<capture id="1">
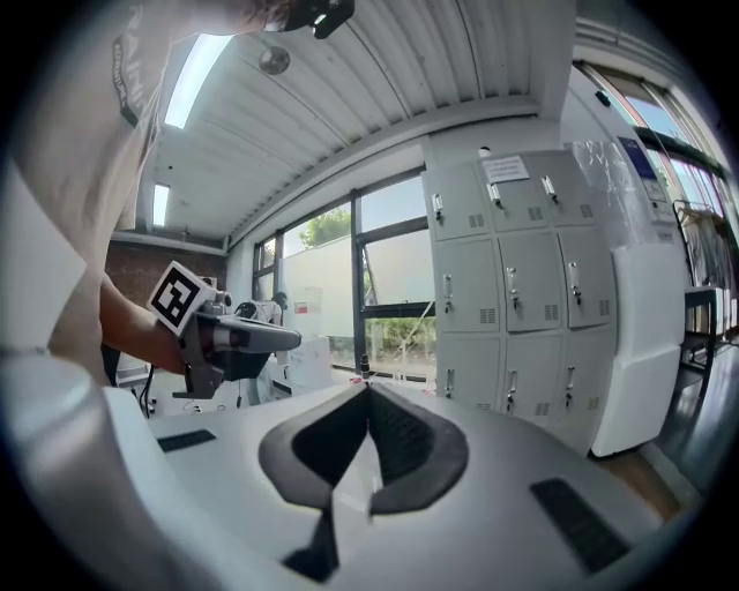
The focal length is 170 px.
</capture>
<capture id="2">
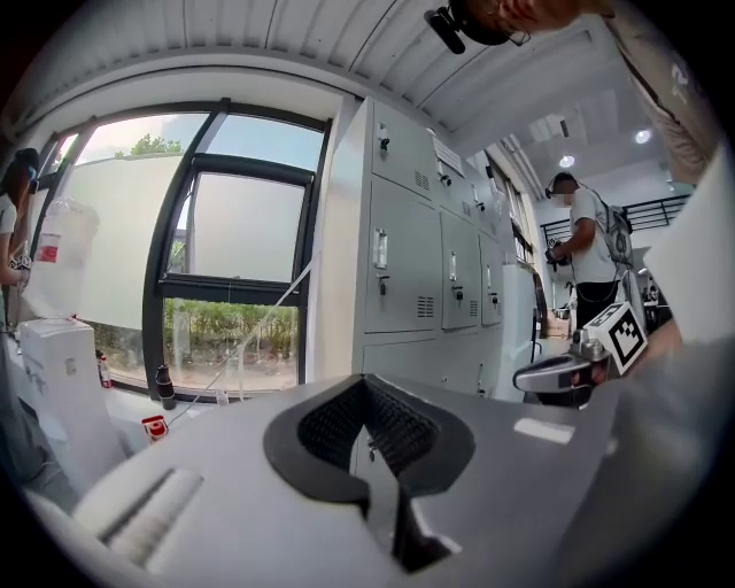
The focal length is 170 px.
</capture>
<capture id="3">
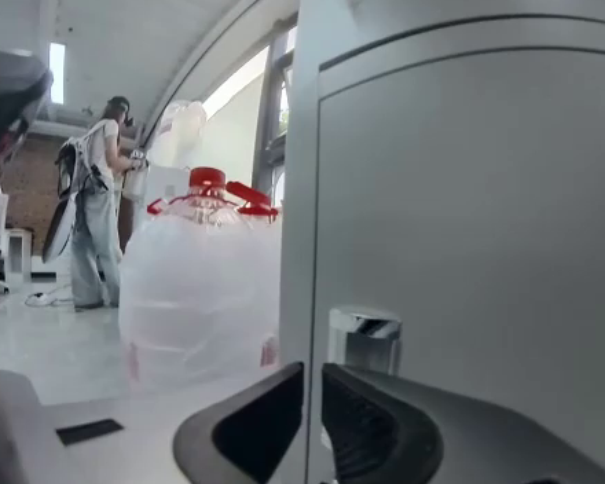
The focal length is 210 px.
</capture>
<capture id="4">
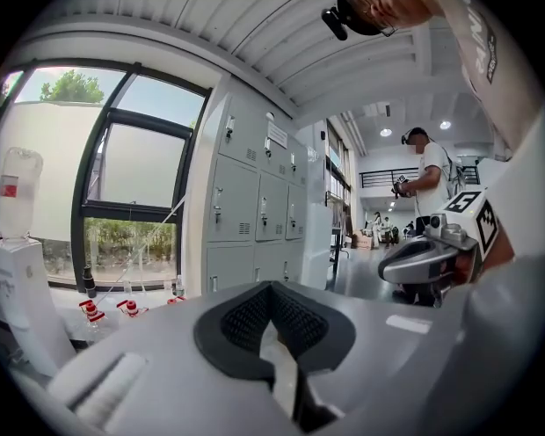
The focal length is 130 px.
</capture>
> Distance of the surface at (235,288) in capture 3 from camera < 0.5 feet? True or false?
false
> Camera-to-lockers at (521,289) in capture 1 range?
about 2.0 feet
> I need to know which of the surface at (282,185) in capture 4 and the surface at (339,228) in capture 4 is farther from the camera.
the surface at (339,228) in capture 4
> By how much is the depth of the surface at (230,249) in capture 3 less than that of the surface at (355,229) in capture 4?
15.7 feet
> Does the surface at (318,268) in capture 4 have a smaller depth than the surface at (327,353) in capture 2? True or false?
false
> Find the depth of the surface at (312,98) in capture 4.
about 5.2 feet
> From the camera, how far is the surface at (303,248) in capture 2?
about 3.4 feet
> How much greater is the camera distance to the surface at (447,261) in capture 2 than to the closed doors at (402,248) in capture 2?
about 0.3 feet
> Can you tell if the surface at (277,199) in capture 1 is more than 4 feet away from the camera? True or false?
true
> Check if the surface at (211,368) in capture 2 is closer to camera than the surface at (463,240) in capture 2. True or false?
false
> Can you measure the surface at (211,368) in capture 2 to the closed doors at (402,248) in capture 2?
about 4.0 feet
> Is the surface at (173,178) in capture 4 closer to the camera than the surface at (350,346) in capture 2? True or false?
false
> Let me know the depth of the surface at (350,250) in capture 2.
about 1.4 feet
